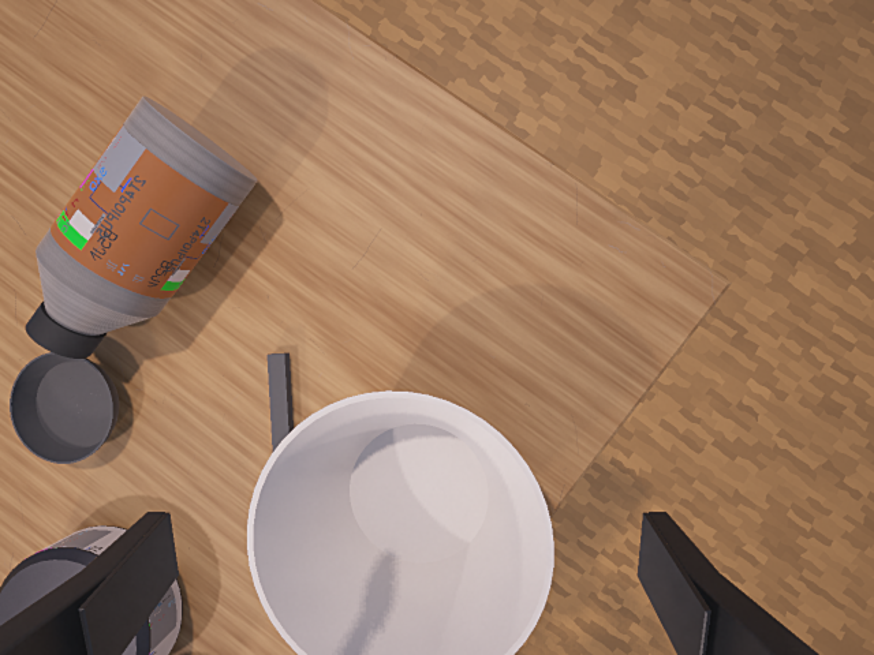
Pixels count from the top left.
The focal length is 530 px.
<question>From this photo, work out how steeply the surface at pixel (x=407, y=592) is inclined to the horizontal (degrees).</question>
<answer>68 deg</answer>
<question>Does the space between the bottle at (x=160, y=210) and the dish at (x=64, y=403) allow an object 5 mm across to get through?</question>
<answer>yes</answer>
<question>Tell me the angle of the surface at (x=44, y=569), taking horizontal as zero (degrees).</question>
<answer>1 deg</answer>
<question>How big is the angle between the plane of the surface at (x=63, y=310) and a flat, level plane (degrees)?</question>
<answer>37 deg</answer>
